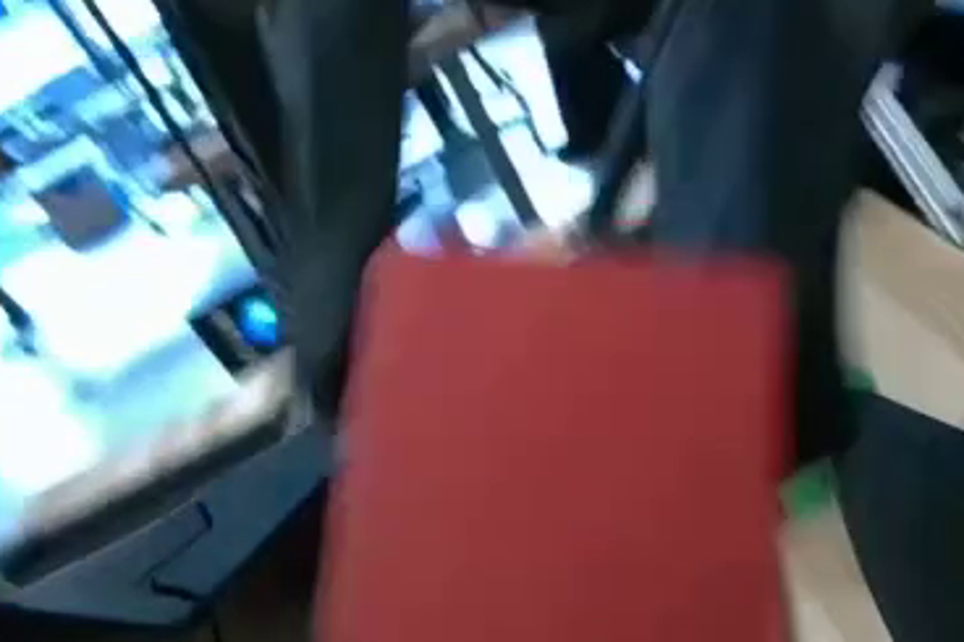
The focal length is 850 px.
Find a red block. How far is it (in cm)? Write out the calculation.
Location: (554, 548)
Opposite edges: (342, 460), (779, 477)
Size in the image = sqrt((779 - 342)**2 + (477 - 460)**2) = 437 px
Physical size ~ 3.0 cm
Depth = focal length * physical size / size in the image = 850 * 3.0 / 437 = 5.8 cm
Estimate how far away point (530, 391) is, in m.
0.06
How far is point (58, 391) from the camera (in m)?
3.57
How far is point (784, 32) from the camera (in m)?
0.08
